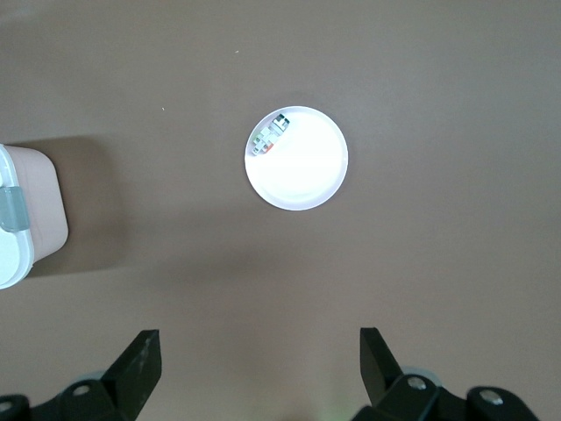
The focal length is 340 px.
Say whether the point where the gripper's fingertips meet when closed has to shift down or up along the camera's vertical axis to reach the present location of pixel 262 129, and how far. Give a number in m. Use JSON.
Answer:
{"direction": "up", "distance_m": 0.204}

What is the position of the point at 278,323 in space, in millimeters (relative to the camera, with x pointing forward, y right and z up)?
(674, -8, -221)

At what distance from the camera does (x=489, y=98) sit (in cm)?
60.0

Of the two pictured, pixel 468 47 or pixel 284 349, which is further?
pixel 284 349

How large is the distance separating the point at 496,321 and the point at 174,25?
822 millimetres

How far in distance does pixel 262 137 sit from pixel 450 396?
20.47 inches

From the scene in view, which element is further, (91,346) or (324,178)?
(91,346)

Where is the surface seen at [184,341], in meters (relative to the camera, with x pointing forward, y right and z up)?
(0.684, -0.199, -0.263)

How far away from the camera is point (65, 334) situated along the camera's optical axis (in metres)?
0.69

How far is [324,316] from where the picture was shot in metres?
0.67

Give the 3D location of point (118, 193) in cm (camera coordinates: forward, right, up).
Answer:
(63.9, -31.0, 3.5)

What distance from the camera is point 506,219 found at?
24.92 inches

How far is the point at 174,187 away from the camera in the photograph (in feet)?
2.08

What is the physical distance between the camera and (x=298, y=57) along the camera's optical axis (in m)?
0.59

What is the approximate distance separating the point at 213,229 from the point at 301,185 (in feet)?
0.61

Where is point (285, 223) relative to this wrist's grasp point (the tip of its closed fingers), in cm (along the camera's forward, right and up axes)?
(47.9, 1.6, 3.8)

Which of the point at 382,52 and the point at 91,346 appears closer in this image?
the point at 382,52

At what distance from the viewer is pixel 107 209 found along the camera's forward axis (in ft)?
2.11

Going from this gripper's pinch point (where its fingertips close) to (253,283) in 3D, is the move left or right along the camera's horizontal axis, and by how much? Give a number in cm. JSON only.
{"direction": "left", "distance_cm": 4.5}

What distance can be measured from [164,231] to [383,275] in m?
0.43

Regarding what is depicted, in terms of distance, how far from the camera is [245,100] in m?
0.61

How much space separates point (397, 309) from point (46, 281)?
0.70 metres

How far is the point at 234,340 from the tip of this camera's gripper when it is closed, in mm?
562

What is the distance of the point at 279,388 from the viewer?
27.44 inches

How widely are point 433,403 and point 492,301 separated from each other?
2.240 feet
